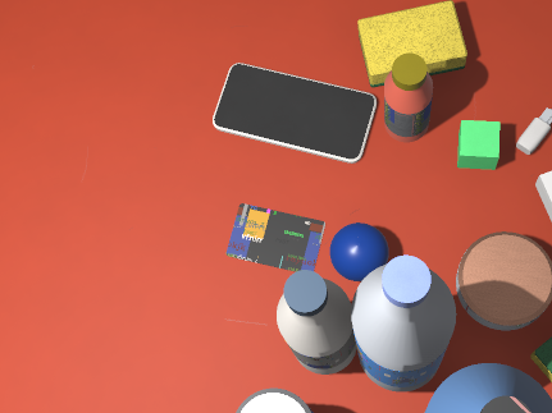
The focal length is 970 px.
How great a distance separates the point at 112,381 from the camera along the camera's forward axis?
0.906 m

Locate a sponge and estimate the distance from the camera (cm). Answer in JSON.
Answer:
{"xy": [413, 35], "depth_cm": 93.8}

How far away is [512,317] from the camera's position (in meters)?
0.849

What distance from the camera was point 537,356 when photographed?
0.843 metres

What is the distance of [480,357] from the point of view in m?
0.876

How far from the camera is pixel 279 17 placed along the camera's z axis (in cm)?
99.5

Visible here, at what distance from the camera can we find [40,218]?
96.0 cm
